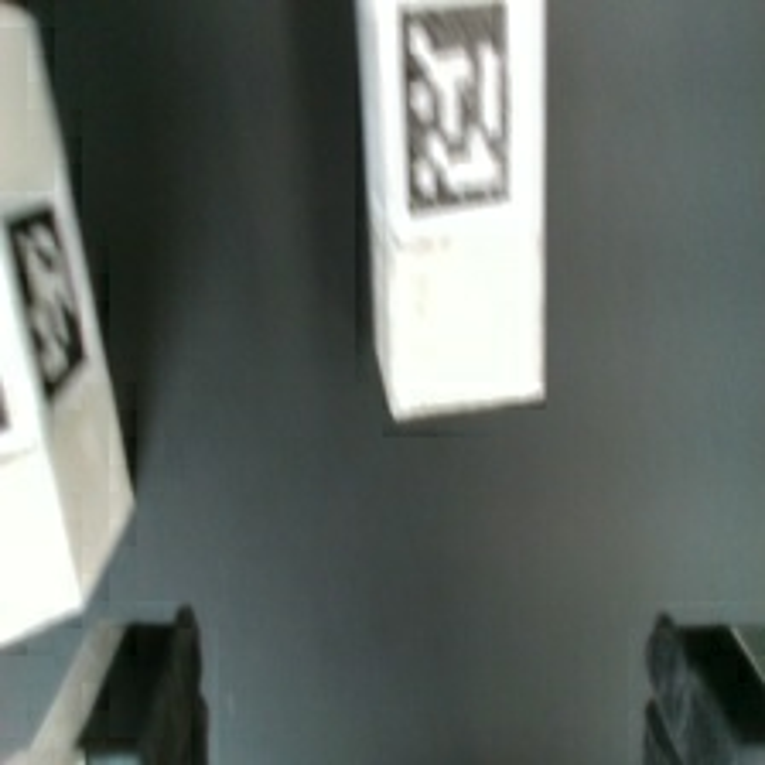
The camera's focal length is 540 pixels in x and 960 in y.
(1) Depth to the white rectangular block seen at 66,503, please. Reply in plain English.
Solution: Around 10.0 centimeters.
